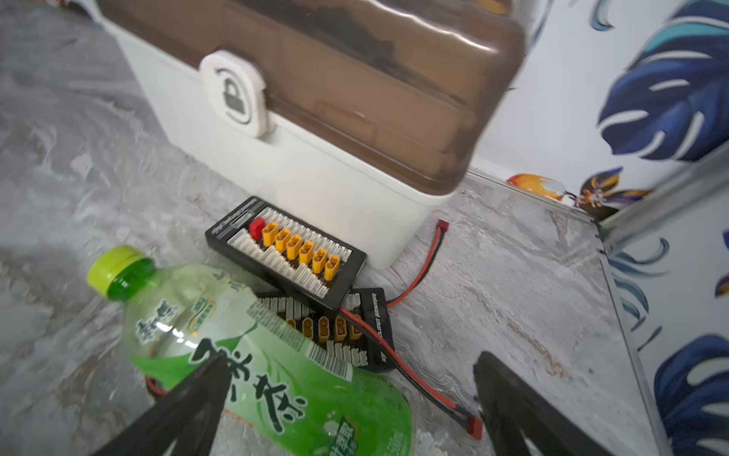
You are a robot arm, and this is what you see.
What's the vertical misalignment between the gripper heading and the brown lid at column 316, row 119, seen in the wrist cam in cm? up: 6.9 cm
The brown lid at column 316, row 119 sits on which side of the fingers, left or right? left
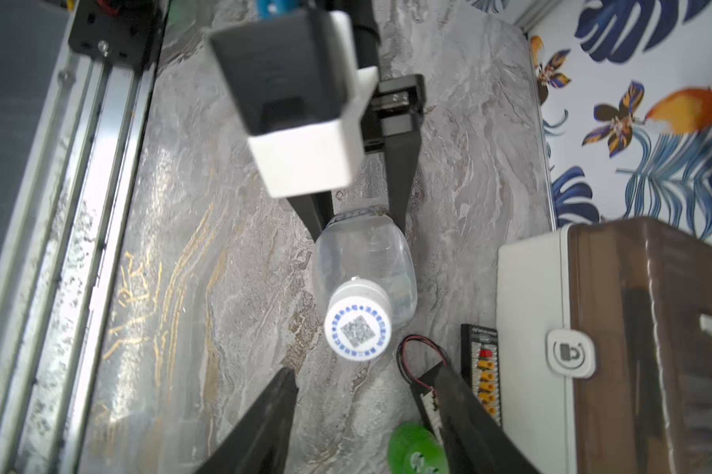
What's the vertical misalignment between the gripper heading and the whitish cap at column 357, row 328, seen in the wrist cam in cm? up: 0.5 cm
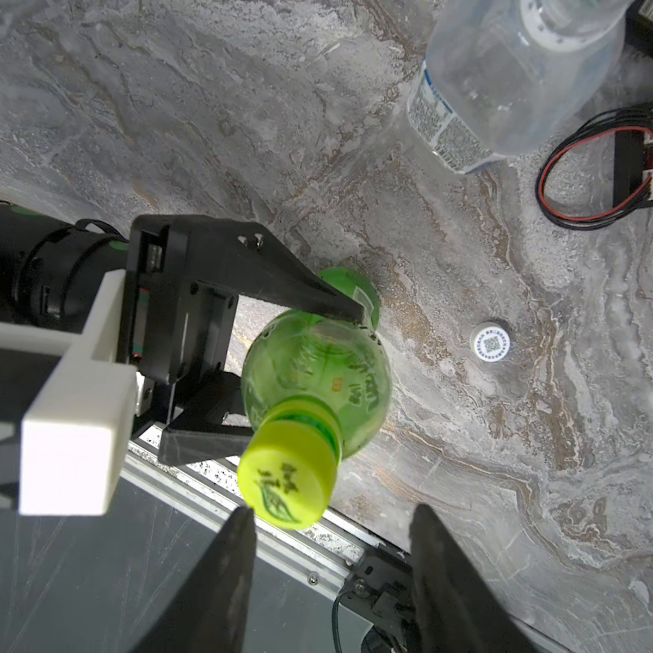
What's the vertical misalignment between the gripper heading and the green bottle at column 338, row 349, seen in the wrist cam in cm? up: 1.1 cm
